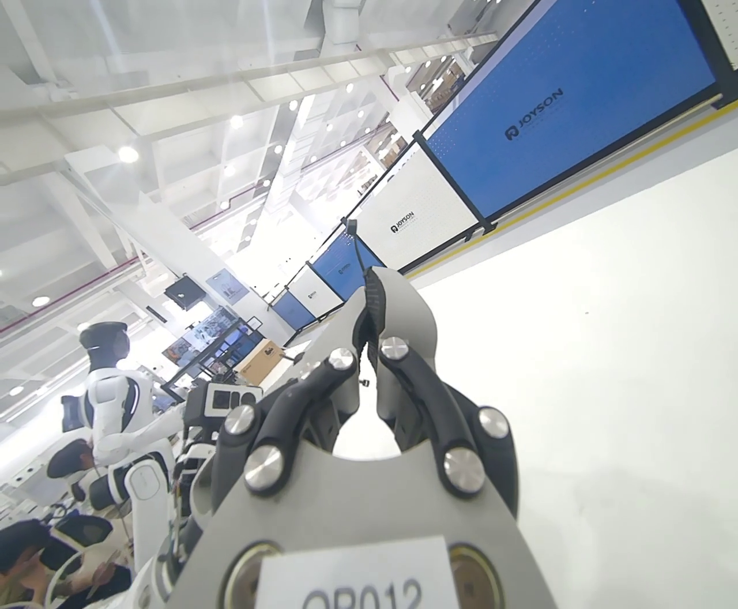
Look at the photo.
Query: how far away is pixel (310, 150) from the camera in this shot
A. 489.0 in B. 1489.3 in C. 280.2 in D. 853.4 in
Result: C.
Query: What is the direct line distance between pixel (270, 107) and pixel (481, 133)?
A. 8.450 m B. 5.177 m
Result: B.
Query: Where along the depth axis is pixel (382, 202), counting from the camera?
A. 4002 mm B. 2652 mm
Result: B.
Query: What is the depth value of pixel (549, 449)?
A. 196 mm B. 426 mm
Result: A.
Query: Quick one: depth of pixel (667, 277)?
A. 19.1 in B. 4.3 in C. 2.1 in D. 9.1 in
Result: D.
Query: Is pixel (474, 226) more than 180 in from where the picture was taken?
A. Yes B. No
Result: B.
